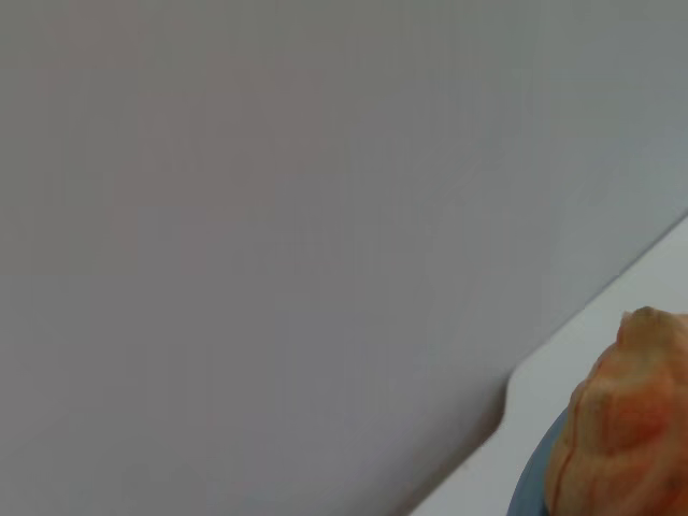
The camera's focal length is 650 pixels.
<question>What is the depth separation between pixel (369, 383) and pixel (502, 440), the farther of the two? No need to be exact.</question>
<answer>approximately 56 mm</answer>
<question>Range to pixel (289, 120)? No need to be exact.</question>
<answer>approximately 254 mm</answer>
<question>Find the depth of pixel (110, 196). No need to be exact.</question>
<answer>approximately 218 mm</answer>
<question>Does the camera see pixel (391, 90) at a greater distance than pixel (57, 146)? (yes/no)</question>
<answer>yes</answer>
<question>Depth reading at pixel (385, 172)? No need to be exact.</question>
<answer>approximately 297 mm</answer>
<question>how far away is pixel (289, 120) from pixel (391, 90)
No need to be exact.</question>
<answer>approximately 55 mm</answer>
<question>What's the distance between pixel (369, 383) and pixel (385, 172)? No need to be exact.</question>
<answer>approximately 112 mm</answer>
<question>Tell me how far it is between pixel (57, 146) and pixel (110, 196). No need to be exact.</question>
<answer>approximately 23 mm</answer>
